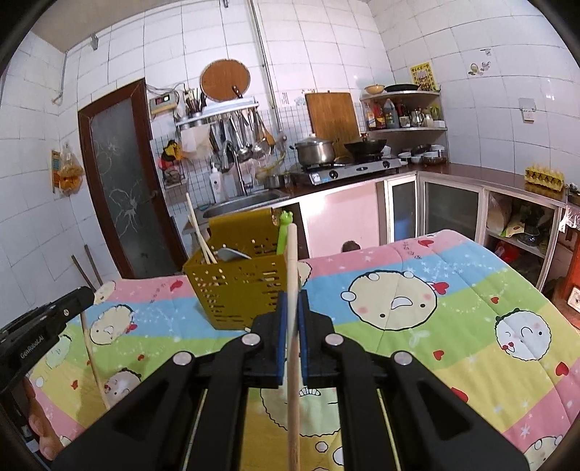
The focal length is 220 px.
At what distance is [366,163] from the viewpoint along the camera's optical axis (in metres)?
1.31

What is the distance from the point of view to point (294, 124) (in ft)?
5.07

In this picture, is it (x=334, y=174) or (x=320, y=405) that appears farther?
(x=334, y=174)

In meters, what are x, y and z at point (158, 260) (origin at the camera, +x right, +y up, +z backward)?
(-1.047, -0.177, -1.548)

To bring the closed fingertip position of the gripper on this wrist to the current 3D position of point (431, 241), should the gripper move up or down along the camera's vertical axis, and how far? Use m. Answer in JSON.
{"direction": "up", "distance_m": 0.028}

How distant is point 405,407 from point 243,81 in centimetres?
178.4

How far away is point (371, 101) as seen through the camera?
5.338 feet

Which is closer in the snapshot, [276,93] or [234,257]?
[234,257]

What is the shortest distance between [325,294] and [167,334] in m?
0.29

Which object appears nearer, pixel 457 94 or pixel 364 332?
pixel 364 332

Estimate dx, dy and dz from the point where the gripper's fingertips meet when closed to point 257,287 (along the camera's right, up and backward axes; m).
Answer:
(-0.045, -0.030, -0.162)

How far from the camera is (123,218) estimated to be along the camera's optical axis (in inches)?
53.58

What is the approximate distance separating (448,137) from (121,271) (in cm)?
298.0

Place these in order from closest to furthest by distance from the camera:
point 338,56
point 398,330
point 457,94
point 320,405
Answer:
point 320,405, point 398,330, point 457,94, point 338,56

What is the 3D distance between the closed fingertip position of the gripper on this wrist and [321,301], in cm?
23.7

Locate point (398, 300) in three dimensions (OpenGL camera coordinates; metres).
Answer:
(0.164, -0.095, -0.303)

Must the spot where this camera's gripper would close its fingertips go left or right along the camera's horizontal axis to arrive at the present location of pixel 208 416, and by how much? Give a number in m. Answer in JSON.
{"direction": "left", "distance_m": 0.021}

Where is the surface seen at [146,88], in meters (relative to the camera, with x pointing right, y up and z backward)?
(-1.058, 1.095, -1.102)

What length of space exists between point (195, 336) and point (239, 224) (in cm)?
20.2

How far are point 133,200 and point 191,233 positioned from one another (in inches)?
32.14

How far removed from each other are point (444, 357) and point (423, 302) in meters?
0.10

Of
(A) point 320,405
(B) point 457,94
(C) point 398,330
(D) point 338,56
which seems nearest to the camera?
(A) point 320,405

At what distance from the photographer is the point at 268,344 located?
0.07 meters

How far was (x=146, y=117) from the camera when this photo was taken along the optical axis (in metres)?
1.18

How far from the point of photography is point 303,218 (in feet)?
3.86

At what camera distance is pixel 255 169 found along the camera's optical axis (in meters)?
1.50

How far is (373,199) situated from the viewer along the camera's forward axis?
1.37 metres
